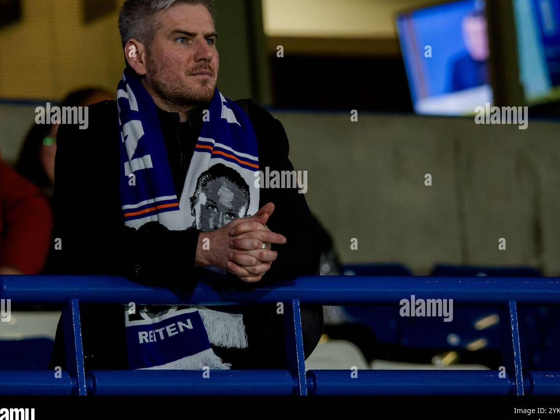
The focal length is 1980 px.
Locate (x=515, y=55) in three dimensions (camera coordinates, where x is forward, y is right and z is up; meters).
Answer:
(16.18, 1.92, 1.26)

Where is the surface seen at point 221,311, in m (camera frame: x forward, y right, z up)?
(4.71, -0.14, -0.24)

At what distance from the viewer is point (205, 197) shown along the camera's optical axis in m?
4.79

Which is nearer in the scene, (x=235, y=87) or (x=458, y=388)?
(x=458, y=388)

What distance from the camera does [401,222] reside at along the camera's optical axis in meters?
14.6

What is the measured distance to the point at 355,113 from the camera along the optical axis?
14482mm

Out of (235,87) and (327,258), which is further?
(235,87)

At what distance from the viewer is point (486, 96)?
16012mm

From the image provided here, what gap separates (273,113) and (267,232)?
9709 millimetres

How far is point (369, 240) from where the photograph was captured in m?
14.4

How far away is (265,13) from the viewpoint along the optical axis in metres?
15.0

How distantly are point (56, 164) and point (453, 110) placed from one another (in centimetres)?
1117

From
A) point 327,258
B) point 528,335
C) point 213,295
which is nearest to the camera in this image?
point 213,295

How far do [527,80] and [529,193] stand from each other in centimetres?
139

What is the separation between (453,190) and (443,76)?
1293 mm

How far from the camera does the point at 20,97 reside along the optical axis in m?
13.4

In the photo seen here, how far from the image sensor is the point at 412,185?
1477cm

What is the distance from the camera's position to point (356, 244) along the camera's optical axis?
46.6 feet

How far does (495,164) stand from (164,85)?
1035 cm

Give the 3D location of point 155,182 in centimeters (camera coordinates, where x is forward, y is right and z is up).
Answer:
(465, -29, 6)

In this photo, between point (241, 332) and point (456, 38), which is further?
point (456, 38)

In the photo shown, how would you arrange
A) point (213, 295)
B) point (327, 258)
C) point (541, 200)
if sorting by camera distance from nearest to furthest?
point (213, 295) → point (327, 258) → point (541, 200)

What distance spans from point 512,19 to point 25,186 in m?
7.74
